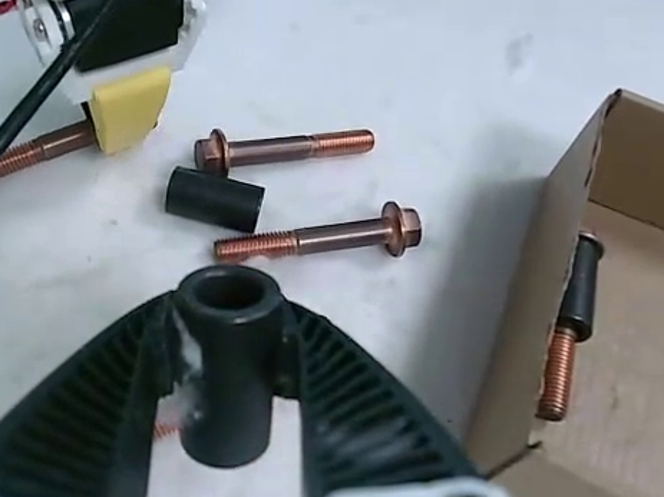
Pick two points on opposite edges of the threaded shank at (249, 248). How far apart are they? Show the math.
Actual size ≈ 2.9 cm
Edge pixels: (214, 253), (296, 242)
Size in pixels = √((296 - 214)² + (253 - 242)²) = 83 px
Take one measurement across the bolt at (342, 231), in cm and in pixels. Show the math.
Actual size ≈ 6.0 cm
Edge pixels: (251, 235), (421, 228)
Size in pixels = √((421 - 251)² + (235 - 228)²) = 170 px
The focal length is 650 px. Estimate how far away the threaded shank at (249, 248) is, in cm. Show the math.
Distance = focal length · actual size / size in pixels = 650 · 2.9 / 83 = 22.7 cm
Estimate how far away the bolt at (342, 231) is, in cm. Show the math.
Distance = focal length · actual size / size in pixels = 650 · 6.0 / 170 = 22.9 cm
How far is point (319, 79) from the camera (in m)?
0.289
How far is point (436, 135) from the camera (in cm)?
27.6
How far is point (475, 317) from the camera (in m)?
0.225
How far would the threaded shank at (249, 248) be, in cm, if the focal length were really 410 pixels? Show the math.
Distance = focal length · actual size / size in pixels = 410 · 2.9 / 83 = 14.3 cm
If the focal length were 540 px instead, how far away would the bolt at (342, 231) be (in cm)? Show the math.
Distance = focal length · actual size / size in pixels = 540 · 6.0 / 170 = 19.1 cm
